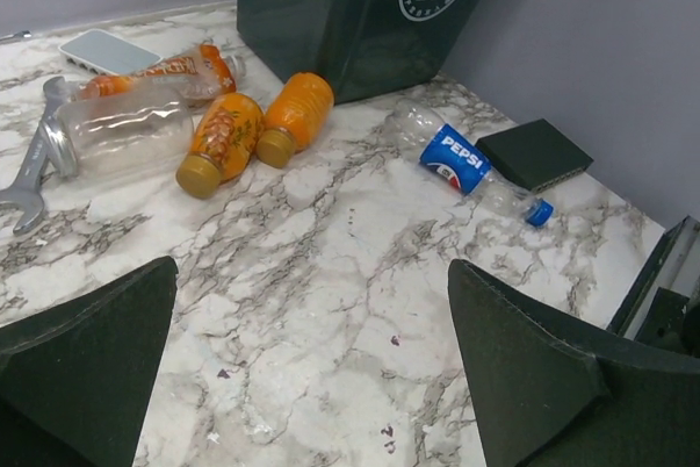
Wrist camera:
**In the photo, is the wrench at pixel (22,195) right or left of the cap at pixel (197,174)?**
left

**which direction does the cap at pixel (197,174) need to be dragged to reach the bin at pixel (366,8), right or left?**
right

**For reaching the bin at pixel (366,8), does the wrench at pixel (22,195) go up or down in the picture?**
up

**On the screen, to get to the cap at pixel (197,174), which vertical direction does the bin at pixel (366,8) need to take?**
down

